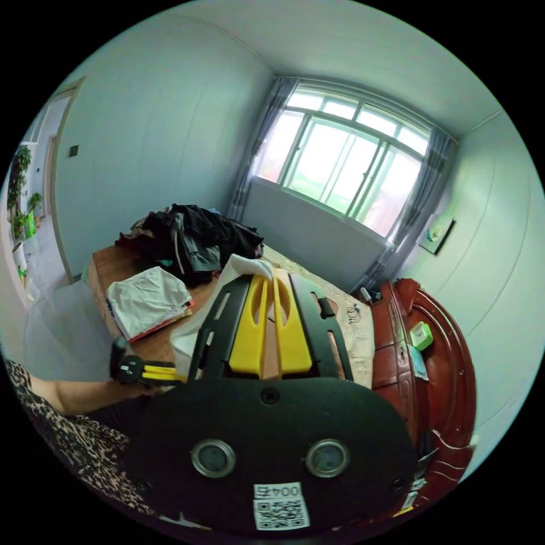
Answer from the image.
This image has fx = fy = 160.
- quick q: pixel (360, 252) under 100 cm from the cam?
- no
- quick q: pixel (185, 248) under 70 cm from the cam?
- no
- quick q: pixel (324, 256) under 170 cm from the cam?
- no
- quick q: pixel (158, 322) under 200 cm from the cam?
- yes
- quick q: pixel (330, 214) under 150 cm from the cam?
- no
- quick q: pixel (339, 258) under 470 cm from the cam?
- yes
